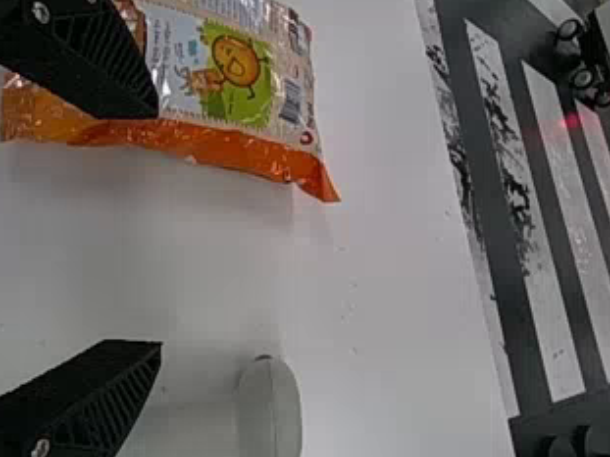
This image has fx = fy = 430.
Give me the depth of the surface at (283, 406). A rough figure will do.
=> Roughly 0.23 m.
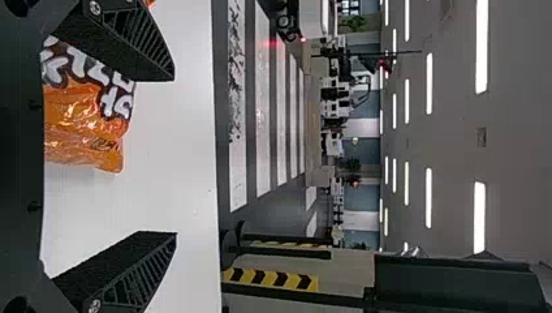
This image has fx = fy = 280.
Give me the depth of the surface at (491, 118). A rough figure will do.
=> Roughly 3.39 m.
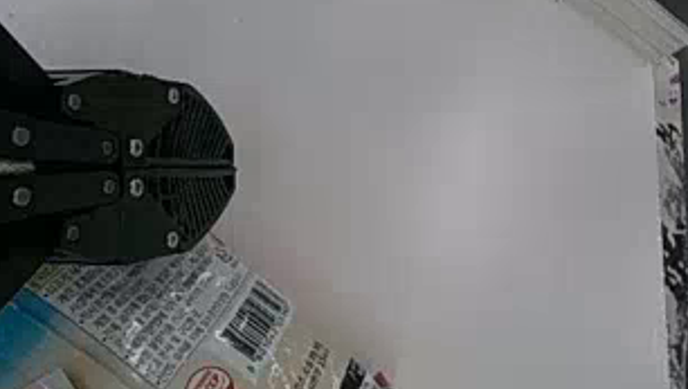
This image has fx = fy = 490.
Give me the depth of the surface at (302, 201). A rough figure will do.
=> Roughly 0.26 m.
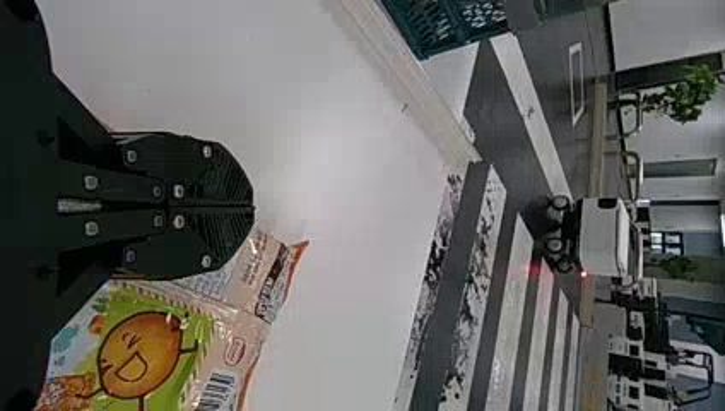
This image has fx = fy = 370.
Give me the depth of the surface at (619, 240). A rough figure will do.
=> Roughly 3.56 m.
